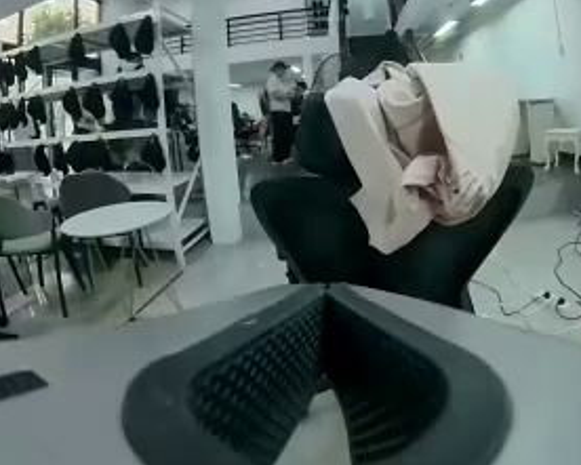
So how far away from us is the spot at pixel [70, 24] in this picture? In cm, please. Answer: 614.2 cm
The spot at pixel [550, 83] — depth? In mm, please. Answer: 2775 mm
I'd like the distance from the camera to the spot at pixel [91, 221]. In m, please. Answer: 1.407 m
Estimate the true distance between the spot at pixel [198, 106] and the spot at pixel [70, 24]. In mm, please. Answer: 7246 mm
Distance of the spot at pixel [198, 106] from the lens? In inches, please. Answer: 96.5 in
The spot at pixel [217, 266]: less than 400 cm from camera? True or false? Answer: true
